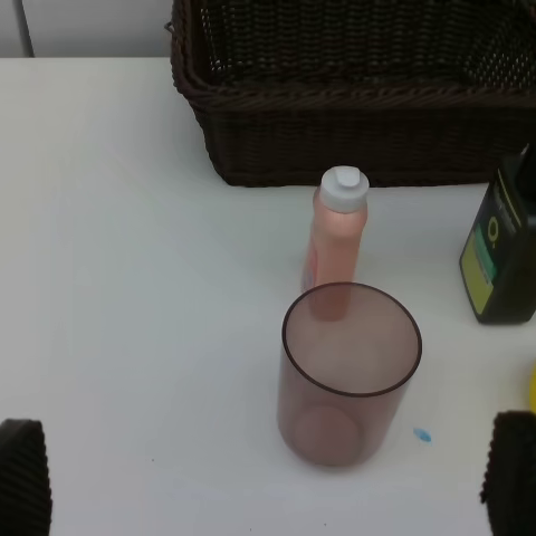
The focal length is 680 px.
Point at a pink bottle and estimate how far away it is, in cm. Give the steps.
Pixel: (337, 240)
Edges: (311, 226), (361, 233)
Size in pixels = √((361 − 311)² + (233 − 226)²) = 50 px
Actual size ≈ 3.1 cm
Distance from the camera = focal length × actual size ÷ size in pixels = 680 × 3.1 ÷ 50 = 42.2 cm
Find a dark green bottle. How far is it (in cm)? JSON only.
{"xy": [522, 240], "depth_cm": 40.1}
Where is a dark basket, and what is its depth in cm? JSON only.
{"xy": [367, 144], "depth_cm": 52.4}
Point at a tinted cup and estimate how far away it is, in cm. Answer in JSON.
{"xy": [348, 375], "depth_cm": 37.6}
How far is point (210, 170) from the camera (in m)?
0.579
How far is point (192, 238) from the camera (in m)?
0.526
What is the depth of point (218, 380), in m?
0.442
